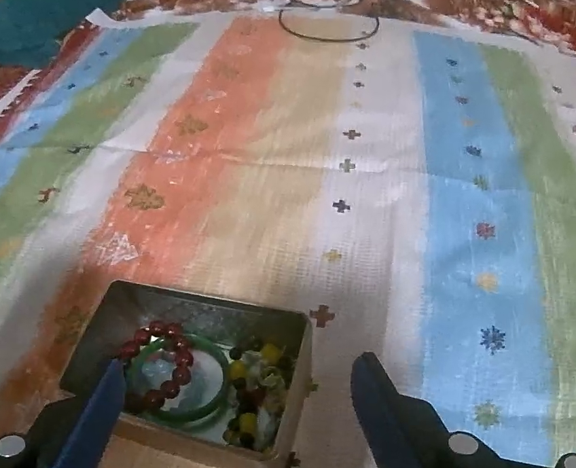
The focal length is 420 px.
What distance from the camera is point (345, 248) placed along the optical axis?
357 mm

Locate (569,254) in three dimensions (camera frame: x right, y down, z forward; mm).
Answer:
(277, 15, 341)

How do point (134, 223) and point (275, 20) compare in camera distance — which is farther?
point (275, 20)

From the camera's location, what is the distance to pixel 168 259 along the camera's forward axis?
35.4 centimetres

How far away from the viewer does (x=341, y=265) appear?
34.6 centimetres

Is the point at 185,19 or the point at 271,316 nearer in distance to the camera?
the point at 271,316

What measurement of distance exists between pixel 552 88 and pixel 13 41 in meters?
1.015

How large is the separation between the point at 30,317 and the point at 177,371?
0.509ft

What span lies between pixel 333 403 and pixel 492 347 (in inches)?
5.15

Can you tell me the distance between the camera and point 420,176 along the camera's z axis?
407 mm

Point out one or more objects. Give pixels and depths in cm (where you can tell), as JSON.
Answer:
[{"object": "red bead bracelet", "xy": [159, 355]}, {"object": "green bangle", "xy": [206, 411]}, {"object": "striped cloth", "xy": [450, 170], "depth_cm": 41.2}, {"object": "small metal box", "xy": [293, 361]}]

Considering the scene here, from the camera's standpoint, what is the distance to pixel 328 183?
408mm

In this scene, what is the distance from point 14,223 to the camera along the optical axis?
15.50 inches

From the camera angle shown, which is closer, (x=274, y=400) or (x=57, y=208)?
(x=274, y=400)

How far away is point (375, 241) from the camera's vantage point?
36.0 centimetres

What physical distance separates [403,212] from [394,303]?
0.321 feet

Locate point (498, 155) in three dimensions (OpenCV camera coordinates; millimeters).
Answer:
(241, -92, 429)

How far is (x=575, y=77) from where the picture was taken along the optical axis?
57.3cm
